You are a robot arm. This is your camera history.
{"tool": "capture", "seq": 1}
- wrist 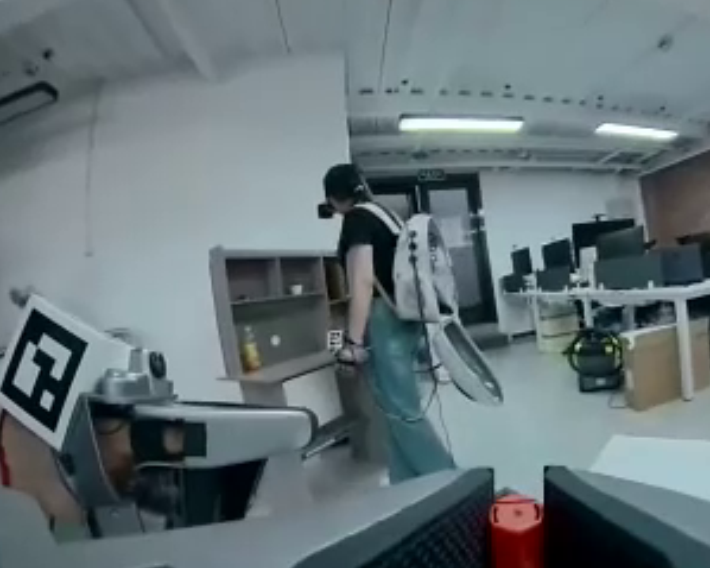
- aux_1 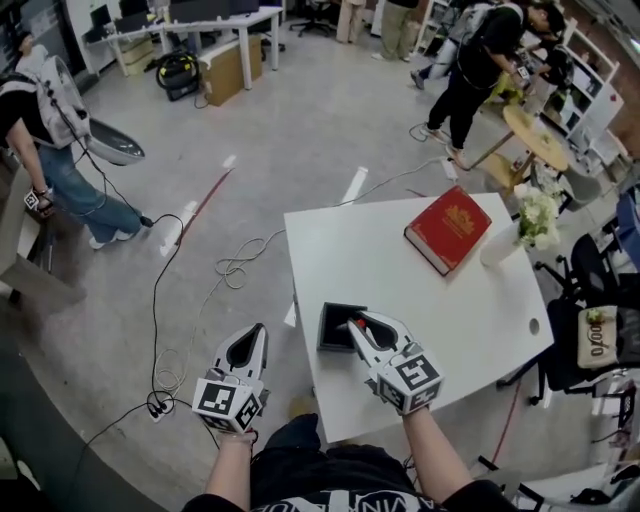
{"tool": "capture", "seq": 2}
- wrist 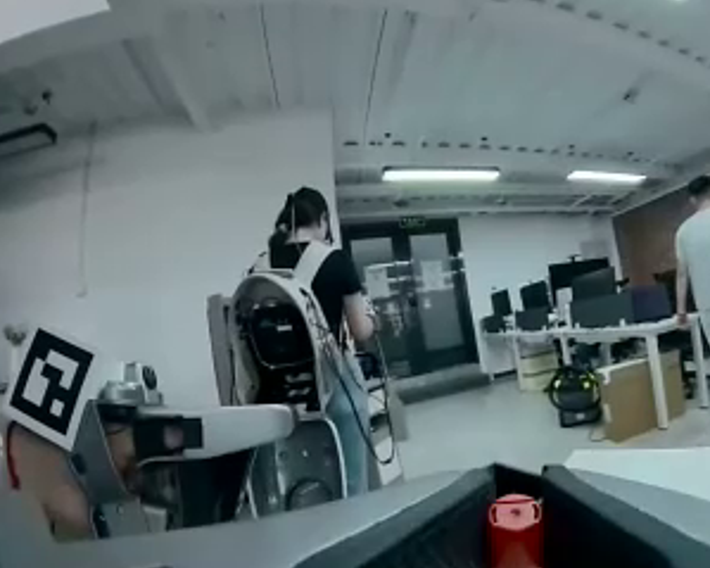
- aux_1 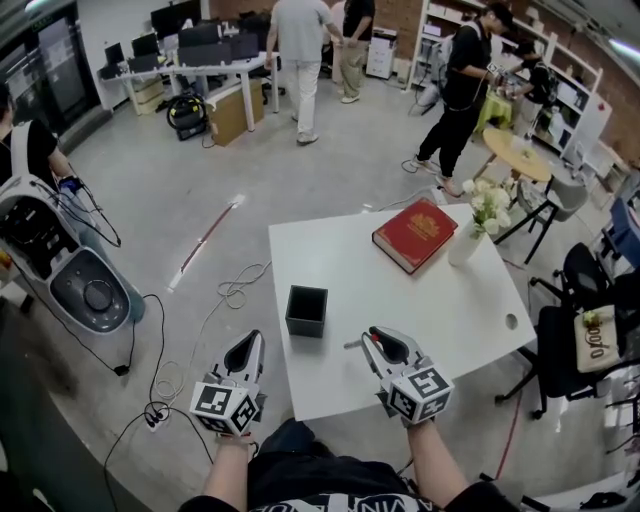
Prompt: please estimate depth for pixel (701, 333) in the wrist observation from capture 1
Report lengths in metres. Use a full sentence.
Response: Pixel (701, 333) in the wrist observation from capture 1 lies at roughly 1.55 metres from the camera.

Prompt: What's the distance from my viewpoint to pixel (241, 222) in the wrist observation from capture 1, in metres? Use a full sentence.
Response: Measured from the camera, pixel (241, 222) in the wrist observation from capture 1 is 2.64 metres away.

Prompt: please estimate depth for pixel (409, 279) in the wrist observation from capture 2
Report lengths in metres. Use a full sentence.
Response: Pixel (409, 279) in the wrist observation from capture 2 is at a depth of 4.84 metres.

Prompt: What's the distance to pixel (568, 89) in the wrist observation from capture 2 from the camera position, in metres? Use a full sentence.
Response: The depth of pixel (568, 89) in the wrist observation from capture 2 is 2.52 metres.

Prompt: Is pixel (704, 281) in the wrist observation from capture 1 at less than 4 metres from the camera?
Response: Yes

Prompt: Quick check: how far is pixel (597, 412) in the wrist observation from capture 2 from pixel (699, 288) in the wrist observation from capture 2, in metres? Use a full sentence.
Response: The direct distance between pixel (597, 412) in the wrist observation from capture 2 and pixel (699, 288) in the wrist observation from capture 2 works out to 1.34 metres.

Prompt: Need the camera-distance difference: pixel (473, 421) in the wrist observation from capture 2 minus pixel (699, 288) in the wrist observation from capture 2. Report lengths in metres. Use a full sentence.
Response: The difference in camera distance, pixel (473, 421) in the wrist observation from capture 2 minus pixel (699, 288) in the wrist observation from capture 2, is 1.80 metres.

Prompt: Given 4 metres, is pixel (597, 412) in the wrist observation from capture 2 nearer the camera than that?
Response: Yes

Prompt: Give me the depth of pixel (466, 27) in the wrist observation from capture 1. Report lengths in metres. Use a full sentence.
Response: The range from the camera to pixel (466, 27) in the wrist observation from capture 1 is 2.30 metres.

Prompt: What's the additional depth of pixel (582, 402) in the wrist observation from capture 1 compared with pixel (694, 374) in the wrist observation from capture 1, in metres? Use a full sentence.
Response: How much farther pixel (582, 402) in the wrist observation from capture 1 is than pixel (694, 374) in the wrist observation from capture 1 from the camera: 0.53 metres.

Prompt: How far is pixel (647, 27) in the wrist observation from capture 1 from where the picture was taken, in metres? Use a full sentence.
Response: Pixel (647, 27) in the wrist observation from capture 1 is at a depth of 1.83 metres.

